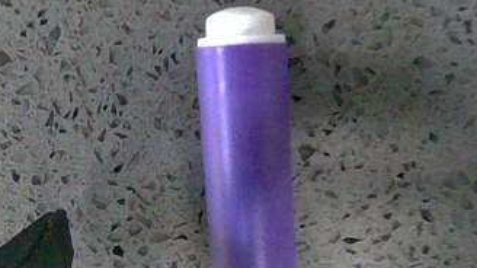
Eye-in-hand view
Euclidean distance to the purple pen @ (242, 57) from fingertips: 3.3 centimetres.
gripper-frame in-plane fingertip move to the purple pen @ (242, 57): Left by 1.0 centimetres, up by 3.0 centimetres.
